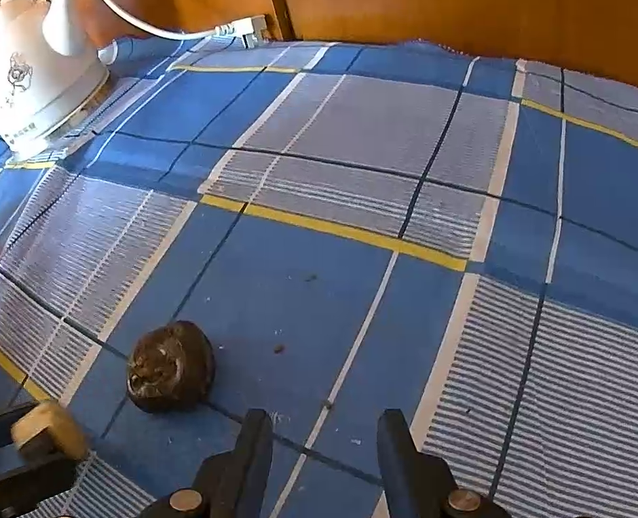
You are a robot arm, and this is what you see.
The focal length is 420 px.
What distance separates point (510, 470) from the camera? 135 millimeters.
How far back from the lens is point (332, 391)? 172 millimeters.
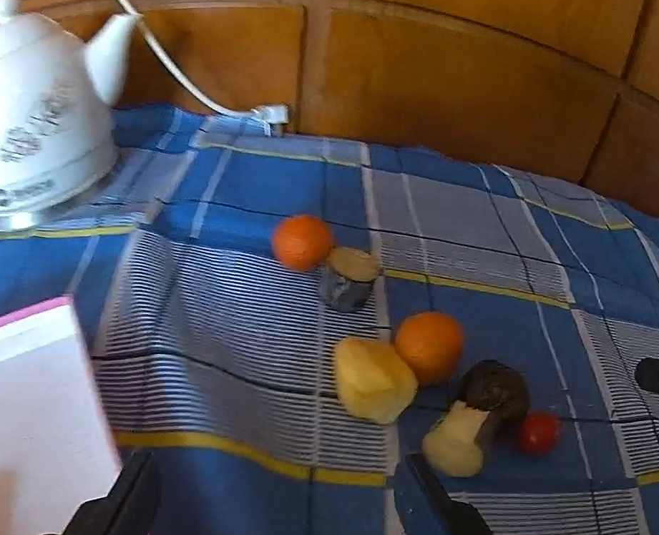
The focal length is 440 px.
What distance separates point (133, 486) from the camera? 82 millimeters.
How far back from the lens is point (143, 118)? 454 millimeters.
